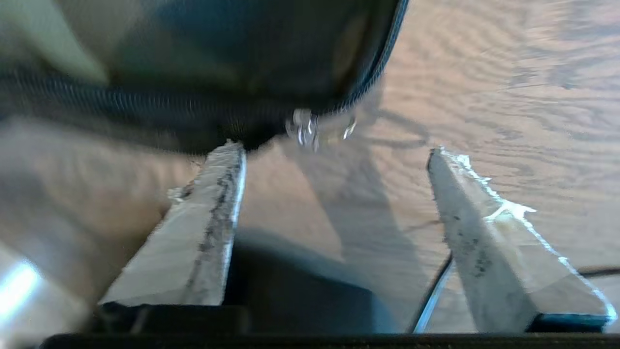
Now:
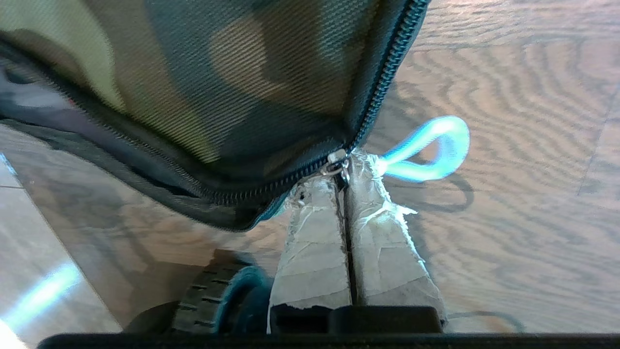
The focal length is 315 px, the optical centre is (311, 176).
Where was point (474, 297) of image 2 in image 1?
[425, 208]
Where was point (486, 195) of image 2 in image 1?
[423, 102]
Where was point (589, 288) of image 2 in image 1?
[526, 180]
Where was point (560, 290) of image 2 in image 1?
[501, 187]
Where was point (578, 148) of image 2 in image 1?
[508, 34]
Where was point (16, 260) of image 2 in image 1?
out of view
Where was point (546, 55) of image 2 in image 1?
out of view
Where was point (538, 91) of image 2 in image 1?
out of view
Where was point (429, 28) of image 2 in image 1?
out of view
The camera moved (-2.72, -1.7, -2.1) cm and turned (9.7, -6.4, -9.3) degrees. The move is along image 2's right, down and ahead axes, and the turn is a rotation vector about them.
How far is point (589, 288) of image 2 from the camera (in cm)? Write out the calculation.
In image 1: (526, 180)
Lens distortion: small
With the camera's turn undone = (526, 180) rotated by (-9.7, 6.4, 9.3) degrees = (581, 279)
Shift in y = 279 - 288 = -9 px, too small to triangulate
Depth ≈ 30.2 cm
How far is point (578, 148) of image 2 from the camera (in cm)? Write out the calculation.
In image 1: (508, 34)
Lens distortion: small
With the camera's turn undone = (508, 34) rotated by (-9.7, 6.4, 9.3) degrees = (566, 122)
Shift in y = 122 - 148 = -26 px
Pixels from centre = 122 - 176 = -54 px
Depth = (focal length · move down - pixels from centre · move ahead) / shift = (315 · (-1.7) - (-54) · (-2.1)) / (-26) = (-535.5 - 113.4) / (-26) = -648.9 / (-26) = 25.0 cm
